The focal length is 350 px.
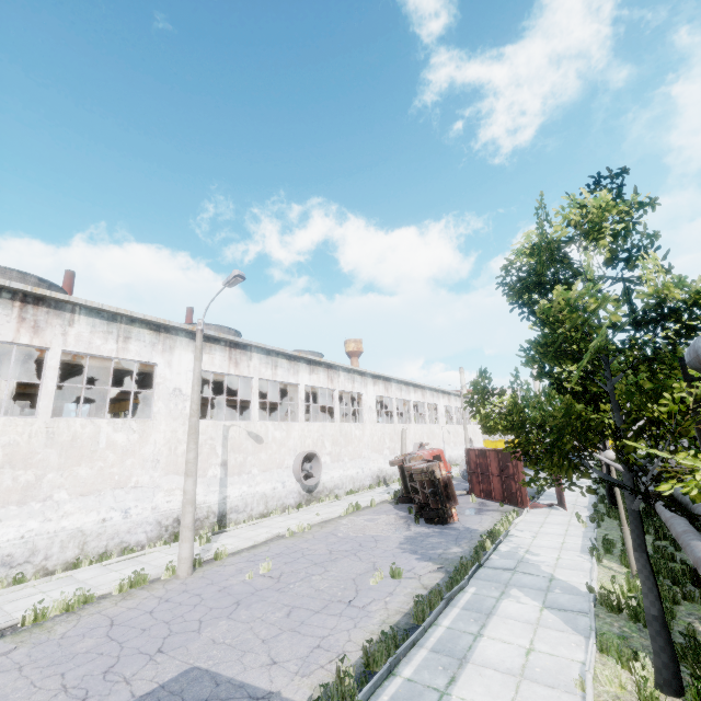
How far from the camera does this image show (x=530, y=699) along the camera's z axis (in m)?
5.61

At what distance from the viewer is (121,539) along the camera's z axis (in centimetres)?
1412

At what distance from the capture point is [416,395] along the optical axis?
132ft

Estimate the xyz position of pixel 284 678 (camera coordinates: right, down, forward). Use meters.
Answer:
(-1.20, 5.96, 6.37)

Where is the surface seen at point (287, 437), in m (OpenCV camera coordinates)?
(-4.06, 5.61, 22.59)

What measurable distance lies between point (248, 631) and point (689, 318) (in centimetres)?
1089

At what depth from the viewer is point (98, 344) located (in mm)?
14656

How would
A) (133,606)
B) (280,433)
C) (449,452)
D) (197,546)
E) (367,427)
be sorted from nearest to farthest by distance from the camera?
(133,606)
(197,546)
(280,433)
(367,427)
(449,452)

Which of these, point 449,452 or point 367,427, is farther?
point 449,452

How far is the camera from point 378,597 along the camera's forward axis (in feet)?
30.9

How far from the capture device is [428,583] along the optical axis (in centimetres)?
1018

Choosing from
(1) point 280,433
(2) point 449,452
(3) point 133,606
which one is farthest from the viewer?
(2) point 449,452

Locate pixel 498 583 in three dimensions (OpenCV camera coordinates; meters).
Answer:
(4.22, 6.62, 9.97)

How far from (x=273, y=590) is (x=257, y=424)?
11.5 meters

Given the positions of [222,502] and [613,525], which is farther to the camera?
[222,502]

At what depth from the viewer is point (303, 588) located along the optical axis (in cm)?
1020

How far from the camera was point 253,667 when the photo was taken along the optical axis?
6719mm

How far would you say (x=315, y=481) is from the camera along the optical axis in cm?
2305

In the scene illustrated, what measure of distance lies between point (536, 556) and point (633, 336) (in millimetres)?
9396

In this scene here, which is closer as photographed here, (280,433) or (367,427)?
(280,433)

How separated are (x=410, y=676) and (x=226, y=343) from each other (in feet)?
56.1

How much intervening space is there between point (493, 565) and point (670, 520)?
5.73 meters

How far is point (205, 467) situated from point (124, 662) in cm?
1091
